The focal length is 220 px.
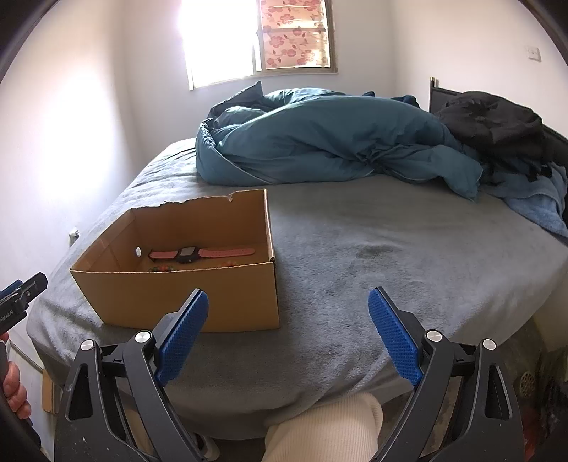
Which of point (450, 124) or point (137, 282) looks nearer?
point (137, 282)

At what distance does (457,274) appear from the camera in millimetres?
312

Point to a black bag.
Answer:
[497, 124]

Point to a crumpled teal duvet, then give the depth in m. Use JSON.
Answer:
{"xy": [327, 141], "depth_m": 0.639}

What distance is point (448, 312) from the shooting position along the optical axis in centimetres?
24.8

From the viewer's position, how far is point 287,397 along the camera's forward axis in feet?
0.614

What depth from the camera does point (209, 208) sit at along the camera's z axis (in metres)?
0.389

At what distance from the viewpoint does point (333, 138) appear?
0.627 meters

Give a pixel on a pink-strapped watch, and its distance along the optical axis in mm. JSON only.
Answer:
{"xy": [199, 253], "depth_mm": 390}

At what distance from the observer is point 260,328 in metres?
0.254

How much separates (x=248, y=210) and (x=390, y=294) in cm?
28.5

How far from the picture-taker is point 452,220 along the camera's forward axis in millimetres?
464

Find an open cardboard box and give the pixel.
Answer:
[185, 295]

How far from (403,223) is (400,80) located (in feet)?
6.590

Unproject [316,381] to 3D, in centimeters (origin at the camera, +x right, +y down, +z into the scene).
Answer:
(2.8, 15.6, 19.3)

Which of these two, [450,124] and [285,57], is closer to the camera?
[450,124]

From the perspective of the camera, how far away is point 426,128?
612 millimetres

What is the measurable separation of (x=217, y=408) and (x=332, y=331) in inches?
6.65

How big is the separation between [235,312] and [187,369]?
0.099 m

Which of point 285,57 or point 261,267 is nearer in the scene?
point 261,267

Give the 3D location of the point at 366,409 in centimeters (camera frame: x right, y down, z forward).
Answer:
(8.5, 19.4, 17.3)
